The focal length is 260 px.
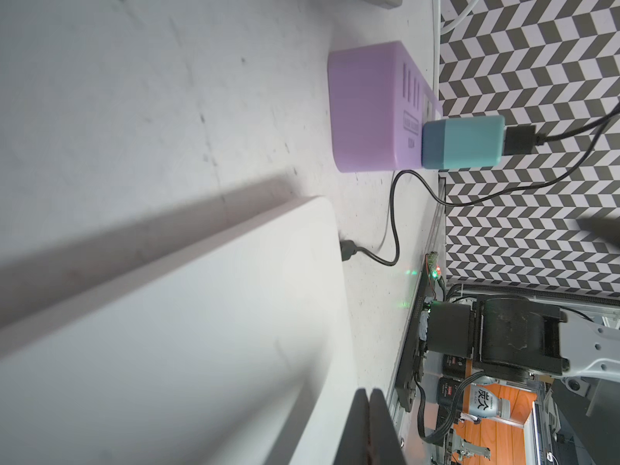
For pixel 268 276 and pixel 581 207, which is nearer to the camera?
pixel 268 276

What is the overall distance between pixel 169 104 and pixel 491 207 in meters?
0.59

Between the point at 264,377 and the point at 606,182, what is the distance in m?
0.60

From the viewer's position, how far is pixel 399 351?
261 mm

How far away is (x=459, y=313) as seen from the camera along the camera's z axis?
0.940 ft

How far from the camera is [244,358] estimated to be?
0.214ft

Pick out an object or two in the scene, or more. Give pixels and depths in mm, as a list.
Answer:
- purple power strip (368, 109): 110 mm

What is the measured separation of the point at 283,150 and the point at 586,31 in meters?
0.47

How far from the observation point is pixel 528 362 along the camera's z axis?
0.733ft

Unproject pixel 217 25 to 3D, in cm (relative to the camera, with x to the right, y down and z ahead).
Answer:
(-2.1, -4.5, 6.7)

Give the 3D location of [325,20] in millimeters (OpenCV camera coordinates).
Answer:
(7, -79, 108)

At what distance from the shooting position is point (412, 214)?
0.904 ft

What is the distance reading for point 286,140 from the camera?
91 millimetres

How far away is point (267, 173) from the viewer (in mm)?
83

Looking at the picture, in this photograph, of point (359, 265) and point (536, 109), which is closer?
point (359, 265)

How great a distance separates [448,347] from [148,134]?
330 mm

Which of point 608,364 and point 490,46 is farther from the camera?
point 490,46

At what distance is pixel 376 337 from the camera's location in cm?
19.3
